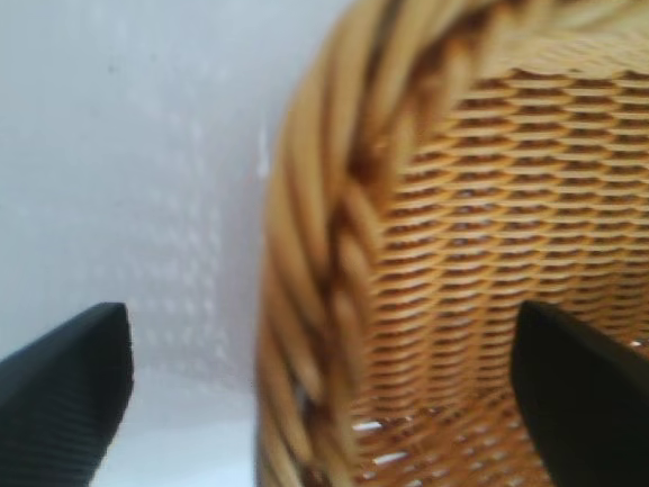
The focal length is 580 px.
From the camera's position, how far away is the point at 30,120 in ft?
0.458

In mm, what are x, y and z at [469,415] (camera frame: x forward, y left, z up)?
(217, -53, -63)

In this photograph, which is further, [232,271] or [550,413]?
[232,271]

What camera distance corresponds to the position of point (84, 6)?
0.133 metres

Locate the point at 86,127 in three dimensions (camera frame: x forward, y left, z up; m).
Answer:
(0.145, 0.059, 0.029)

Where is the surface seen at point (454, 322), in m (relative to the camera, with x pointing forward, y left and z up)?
(0.197, -0.044, -0.027)

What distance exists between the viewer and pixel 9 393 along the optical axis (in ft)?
0.272

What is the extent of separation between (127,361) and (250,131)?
7.1cm

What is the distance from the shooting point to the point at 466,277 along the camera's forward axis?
191 mm

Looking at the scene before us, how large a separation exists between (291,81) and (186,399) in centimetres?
10.7

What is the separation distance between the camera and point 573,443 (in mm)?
101

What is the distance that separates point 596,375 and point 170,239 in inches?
4.57

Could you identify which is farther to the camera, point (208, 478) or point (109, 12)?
point (208, 478)

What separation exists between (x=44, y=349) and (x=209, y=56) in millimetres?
85

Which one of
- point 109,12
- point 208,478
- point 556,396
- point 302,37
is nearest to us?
point 556,396

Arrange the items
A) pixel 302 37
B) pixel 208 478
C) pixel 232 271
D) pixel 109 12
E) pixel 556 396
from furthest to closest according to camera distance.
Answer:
1. pixel 208 478
2. pixel 232 271
3. pixel 302 37
4. pixel 109 12
5. pixel 556 396

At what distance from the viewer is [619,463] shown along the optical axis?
87 millimetres

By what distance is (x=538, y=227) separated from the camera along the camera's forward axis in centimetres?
19.2

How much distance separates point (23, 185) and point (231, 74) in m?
0.059

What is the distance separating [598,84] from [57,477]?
17.8 cm

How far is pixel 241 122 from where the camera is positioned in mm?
160

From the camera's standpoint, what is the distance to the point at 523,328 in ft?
0.392
